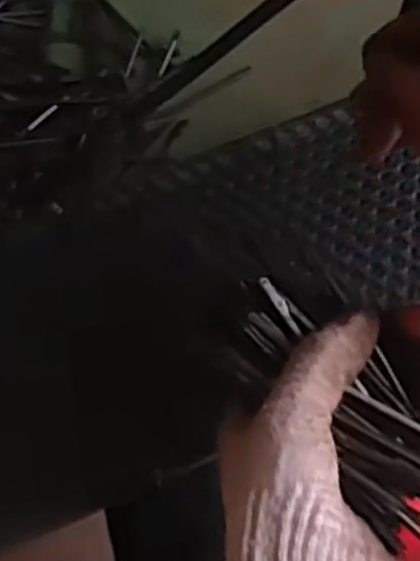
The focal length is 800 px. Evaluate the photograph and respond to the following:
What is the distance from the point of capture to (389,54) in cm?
31.4

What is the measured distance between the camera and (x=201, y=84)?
0.537m

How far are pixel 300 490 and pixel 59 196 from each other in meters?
0.284

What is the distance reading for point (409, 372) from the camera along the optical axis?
1.141 feet

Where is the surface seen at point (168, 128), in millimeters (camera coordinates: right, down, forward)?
(-28, -101, 529)

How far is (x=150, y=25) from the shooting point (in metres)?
0.551

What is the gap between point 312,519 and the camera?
0.295m

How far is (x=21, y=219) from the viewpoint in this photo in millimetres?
508

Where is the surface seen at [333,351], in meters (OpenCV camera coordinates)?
(0.049, 0.027, 0.321)

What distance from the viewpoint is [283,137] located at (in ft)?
1.426

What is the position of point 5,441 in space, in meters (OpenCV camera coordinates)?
(-0.120, 0.093, 0.496)

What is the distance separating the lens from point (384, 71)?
320 mm

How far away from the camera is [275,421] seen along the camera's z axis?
31.0 centimetres

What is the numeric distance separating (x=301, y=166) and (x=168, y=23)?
18.8 cm

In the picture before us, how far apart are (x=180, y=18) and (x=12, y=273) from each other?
8.31 inches

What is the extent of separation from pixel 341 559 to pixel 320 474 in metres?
0.029
